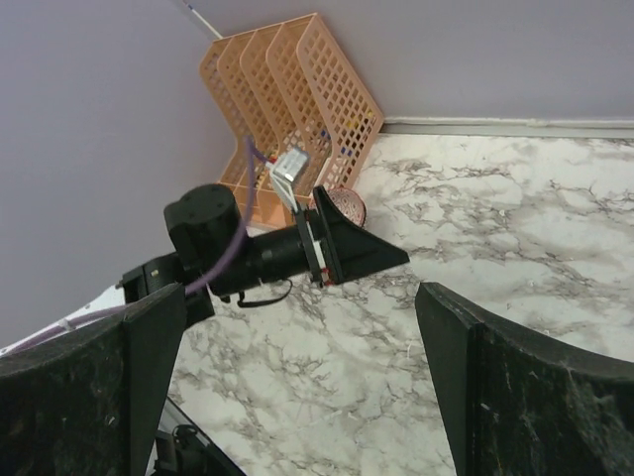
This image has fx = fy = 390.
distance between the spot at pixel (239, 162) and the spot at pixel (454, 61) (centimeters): 55
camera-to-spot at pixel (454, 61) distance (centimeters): 63
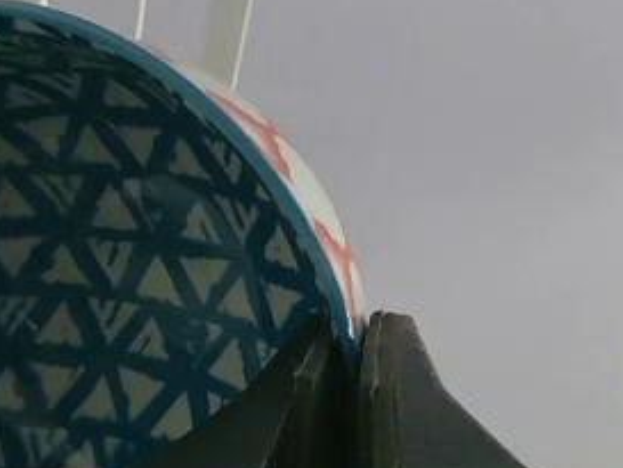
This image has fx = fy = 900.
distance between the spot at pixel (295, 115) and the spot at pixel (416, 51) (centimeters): 8
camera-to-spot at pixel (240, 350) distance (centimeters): 18
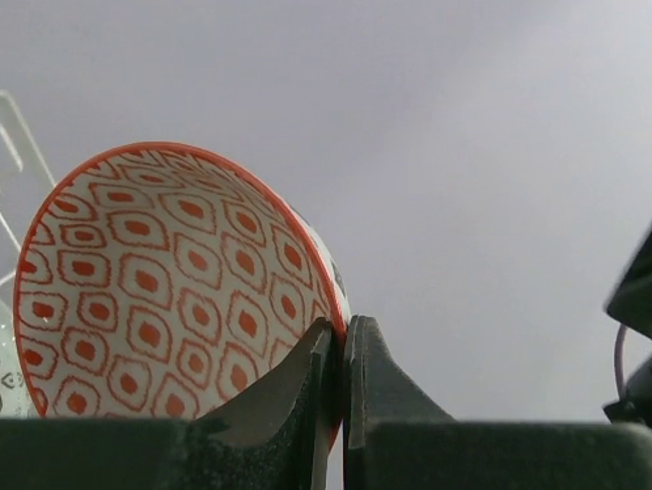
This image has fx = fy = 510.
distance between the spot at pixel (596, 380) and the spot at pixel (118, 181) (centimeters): 71
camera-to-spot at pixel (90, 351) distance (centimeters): 19
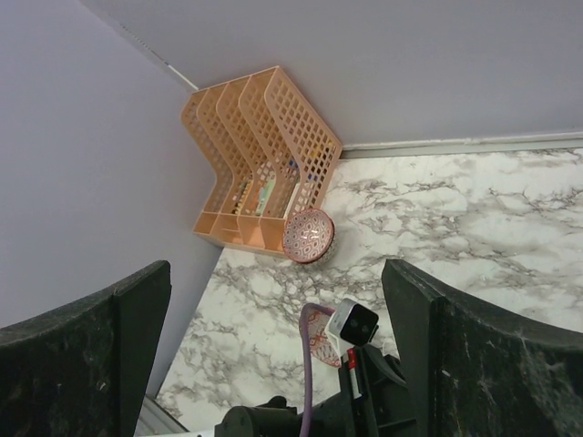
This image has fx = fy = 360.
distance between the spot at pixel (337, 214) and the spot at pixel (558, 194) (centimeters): 41
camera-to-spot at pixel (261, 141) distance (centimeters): 81
